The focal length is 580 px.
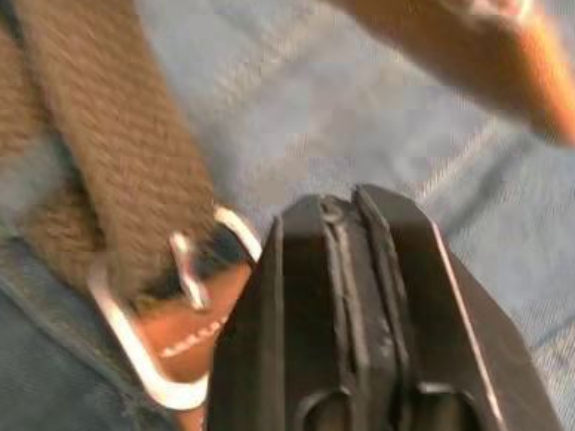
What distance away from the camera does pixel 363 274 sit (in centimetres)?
6.9

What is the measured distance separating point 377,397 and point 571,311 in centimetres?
14.8

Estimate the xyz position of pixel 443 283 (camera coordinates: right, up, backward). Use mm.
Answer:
(18, -8, -67)

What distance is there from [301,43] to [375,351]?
0.522ft

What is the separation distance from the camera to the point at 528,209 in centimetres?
19.1

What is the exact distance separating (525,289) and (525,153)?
0.156 feet

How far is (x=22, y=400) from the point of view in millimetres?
154

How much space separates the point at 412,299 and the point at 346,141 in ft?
0.428

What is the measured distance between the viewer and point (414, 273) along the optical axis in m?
0.068

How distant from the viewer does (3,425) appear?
15.3cm

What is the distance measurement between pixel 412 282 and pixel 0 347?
128mm

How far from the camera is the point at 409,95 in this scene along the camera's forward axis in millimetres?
200

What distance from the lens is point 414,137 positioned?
19.5 cm

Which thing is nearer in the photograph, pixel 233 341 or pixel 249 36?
pixel 233 341

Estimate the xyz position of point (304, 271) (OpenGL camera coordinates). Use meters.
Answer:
(0.002, -0.006, -0.068)

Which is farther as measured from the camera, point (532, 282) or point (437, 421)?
point (532, 282)

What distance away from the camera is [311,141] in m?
0.190

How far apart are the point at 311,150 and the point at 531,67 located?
0.127 metres

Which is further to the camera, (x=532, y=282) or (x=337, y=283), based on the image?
(x=532, y=282)

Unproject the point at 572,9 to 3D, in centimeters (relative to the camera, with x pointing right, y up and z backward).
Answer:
(11.3, 8.2, -22.0)

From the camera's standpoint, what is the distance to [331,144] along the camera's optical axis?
0.190 meters
